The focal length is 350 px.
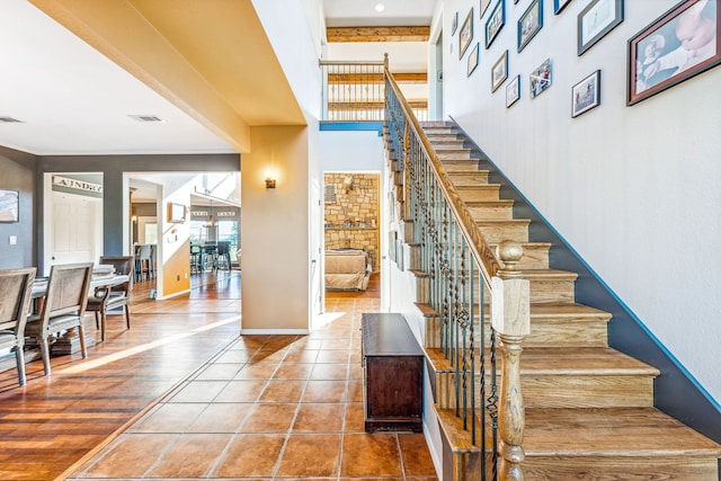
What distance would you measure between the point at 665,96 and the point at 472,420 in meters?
1.70

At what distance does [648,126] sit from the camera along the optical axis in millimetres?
1736

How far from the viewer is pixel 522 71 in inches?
121

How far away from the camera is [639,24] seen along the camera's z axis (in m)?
1.80

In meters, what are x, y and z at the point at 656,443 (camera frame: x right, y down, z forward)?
(1.13, 0.78, 1.34)

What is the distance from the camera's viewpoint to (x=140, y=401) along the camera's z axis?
2652mm

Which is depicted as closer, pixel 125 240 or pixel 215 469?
pixel 215 469

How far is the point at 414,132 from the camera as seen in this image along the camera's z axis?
238 centimetres

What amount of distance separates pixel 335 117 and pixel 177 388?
7.22m

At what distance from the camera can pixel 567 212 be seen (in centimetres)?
240

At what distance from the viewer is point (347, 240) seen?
33.9 feet

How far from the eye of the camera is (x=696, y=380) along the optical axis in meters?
1.45

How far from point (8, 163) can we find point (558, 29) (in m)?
6.89

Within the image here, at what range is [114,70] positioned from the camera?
263 centimetres

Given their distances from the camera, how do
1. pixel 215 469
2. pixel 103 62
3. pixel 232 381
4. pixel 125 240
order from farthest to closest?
1. pixel 125 240
2. pixel 232 381
3. pixel 103 62
4. pixel 215 469

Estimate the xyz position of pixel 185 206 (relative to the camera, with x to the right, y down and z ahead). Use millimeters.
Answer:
(-3854, -744, 7723)

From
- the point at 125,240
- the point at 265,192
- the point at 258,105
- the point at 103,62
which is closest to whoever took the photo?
the point at 103,62

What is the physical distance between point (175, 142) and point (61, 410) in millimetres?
3645

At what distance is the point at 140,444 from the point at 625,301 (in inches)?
114

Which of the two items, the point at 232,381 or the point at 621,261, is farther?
the point at 232,381

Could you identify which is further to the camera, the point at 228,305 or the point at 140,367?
the point at 228,305

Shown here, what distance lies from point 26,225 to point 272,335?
13.9 ft

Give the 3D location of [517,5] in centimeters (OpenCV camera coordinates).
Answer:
(142, -212, 316)
